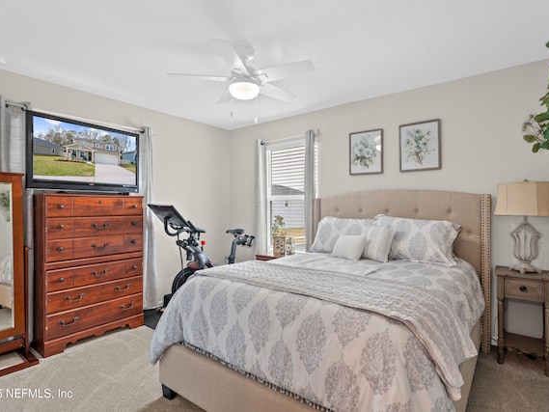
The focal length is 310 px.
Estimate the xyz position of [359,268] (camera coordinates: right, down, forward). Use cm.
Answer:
(70, 51, 253)

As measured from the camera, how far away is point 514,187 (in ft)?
8.45

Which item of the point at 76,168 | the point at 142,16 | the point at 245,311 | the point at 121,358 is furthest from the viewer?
the point at 76,168

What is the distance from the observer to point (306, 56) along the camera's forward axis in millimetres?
2772

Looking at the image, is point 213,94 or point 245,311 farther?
point 213,94

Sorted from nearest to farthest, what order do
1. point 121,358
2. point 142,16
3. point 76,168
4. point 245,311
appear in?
point 245,311, point 142,16, point 121,358, point 76,168

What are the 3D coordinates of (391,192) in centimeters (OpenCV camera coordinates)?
(135, -16, 356)

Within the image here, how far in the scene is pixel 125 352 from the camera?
2.94 metres

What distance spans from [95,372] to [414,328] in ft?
8.45

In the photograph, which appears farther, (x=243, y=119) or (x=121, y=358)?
(x=243, y=119)

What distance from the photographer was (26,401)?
221 centimetres

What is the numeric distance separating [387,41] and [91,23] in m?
2.29

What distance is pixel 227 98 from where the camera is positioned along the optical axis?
3053 mm

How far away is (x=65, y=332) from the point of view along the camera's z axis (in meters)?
2.98

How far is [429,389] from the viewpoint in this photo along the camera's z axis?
4.27 ft

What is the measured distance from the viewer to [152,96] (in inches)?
148

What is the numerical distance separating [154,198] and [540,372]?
14.6ft

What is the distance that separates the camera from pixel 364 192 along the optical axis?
377cm

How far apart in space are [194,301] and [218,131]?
12.0ft

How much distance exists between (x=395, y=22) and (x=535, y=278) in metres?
2.30

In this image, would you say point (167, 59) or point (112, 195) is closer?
point (167, 59)

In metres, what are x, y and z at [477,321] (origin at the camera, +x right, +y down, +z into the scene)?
(1.63, 0.93, 2.47)

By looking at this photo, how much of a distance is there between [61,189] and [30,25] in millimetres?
1546
